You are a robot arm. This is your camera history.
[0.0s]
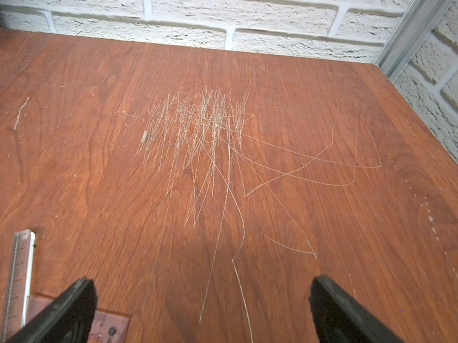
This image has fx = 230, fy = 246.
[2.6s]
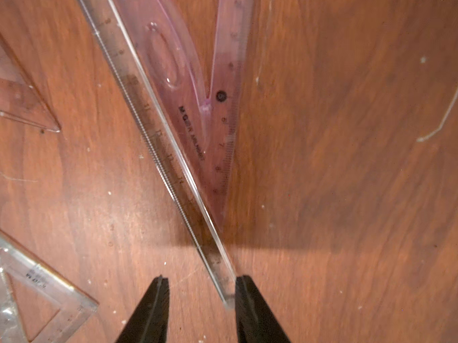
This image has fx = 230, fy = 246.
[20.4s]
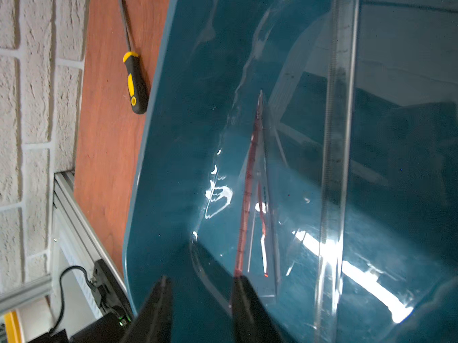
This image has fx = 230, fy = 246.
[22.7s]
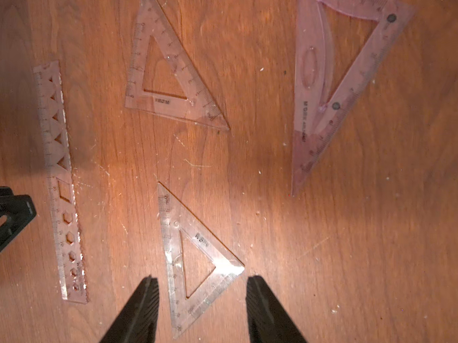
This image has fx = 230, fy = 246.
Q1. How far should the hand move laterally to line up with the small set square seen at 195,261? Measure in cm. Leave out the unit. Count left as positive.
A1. +0.9

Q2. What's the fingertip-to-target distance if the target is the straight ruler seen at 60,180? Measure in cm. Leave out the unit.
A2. 17.4

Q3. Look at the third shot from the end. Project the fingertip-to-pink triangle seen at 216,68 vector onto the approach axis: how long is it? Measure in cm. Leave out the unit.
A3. 3.1

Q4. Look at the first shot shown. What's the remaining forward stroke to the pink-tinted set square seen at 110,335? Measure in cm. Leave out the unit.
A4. 1.5

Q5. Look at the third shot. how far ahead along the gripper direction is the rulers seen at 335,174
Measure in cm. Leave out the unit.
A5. 4.6

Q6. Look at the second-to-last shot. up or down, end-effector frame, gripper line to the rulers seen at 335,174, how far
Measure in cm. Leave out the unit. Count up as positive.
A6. +2.8

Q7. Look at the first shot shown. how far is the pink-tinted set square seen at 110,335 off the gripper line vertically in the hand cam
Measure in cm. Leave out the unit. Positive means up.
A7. -5.7

